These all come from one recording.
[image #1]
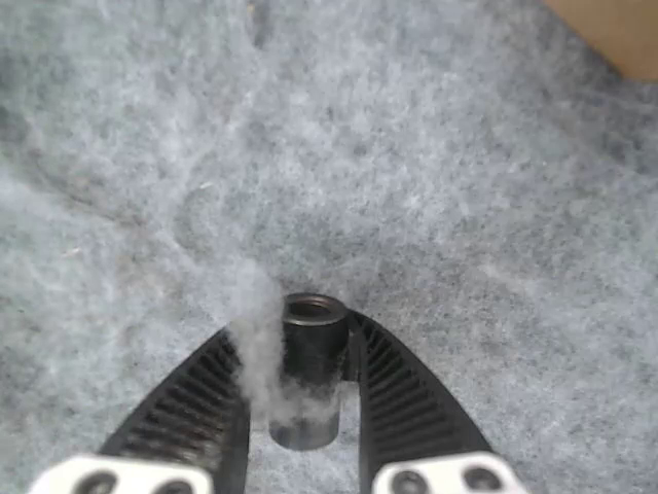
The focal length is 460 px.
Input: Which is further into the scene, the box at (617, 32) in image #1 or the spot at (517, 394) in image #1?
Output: The spot at (517, 394) in image #1
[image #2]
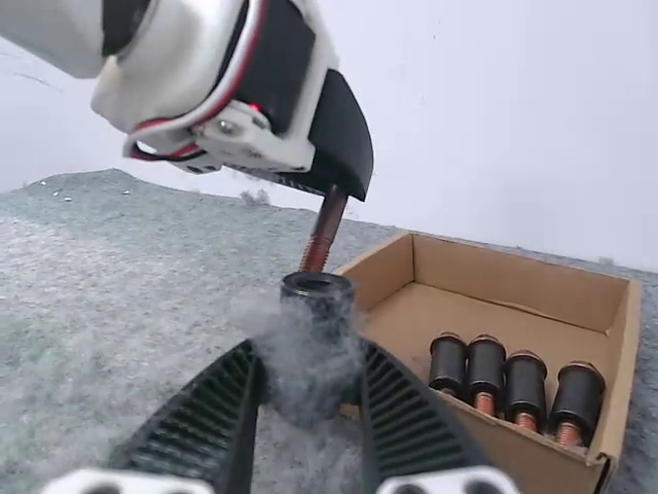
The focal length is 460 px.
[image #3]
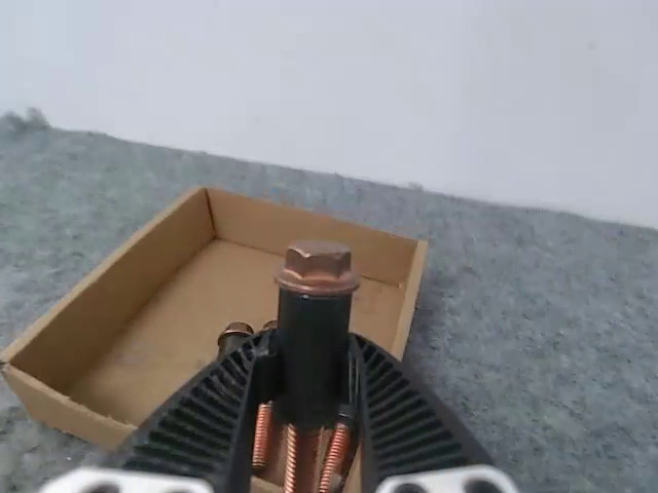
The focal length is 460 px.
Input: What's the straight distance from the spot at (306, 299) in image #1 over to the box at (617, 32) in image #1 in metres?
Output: 0.091 m
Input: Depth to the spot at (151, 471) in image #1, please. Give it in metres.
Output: 0.071 m
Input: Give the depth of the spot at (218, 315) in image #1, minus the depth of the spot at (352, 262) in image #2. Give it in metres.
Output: -0.158 m
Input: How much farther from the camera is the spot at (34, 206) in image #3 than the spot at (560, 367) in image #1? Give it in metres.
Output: 0.200 m
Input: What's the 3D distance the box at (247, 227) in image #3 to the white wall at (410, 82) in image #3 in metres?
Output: 0.160 m
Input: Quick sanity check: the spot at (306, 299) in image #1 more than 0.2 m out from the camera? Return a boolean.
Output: False
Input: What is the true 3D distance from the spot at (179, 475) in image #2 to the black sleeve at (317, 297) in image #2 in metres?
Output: 0.046 m
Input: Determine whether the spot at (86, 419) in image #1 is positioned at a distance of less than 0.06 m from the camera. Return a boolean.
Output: False
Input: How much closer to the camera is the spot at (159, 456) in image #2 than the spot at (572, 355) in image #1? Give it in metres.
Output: 0.049 m
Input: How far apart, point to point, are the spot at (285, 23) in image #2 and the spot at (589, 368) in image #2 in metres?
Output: 0.201 m
